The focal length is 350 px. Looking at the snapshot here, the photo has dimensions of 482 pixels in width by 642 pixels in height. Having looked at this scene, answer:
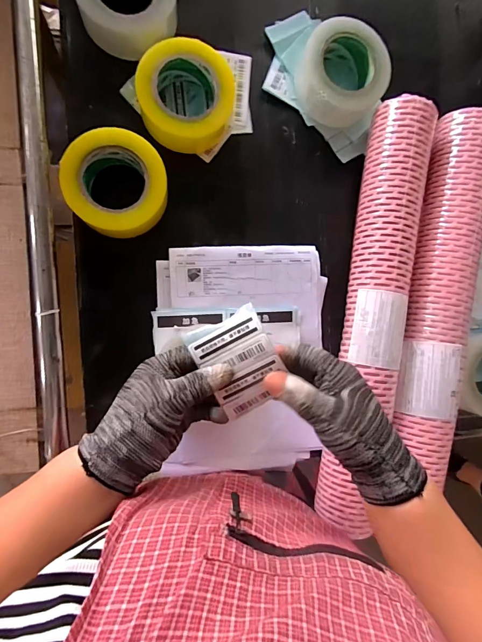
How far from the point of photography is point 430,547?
0.916 feet

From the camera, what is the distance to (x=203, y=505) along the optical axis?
28.9 centimetres

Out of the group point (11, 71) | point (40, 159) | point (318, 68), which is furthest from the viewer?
point (318, 68)

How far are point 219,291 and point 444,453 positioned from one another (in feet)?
1.236

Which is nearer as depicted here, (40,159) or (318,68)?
(40,159)

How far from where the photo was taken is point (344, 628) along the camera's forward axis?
20.8 cm

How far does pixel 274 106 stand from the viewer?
0.515 meters

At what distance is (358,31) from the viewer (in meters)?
0.468

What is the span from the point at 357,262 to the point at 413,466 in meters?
0.287

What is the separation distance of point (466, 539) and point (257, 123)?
539 millimetres

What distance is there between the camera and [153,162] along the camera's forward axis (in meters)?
0.441

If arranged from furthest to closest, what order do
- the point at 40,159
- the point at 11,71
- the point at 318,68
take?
the point at 318,68, the point at 11,71, the point at 40,159

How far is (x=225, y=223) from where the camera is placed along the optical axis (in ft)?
1.652

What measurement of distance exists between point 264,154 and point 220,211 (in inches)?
4.23

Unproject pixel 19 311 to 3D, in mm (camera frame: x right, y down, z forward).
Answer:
(-271, -12, 431)

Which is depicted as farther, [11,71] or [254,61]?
[254,61]

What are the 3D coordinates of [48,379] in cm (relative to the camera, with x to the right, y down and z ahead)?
(-21.7, 6.6, 39.6)

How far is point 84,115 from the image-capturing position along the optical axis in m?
0.475

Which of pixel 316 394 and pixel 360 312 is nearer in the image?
pixel 316 394

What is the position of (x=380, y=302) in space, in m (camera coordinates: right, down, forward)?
(0.181, -0.024, 0.459)

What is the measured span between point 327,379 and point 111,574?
0.686 ft

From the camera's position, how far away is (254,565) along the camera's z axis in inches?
9.54

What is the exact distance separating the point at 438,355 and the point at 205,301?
1.063 feet
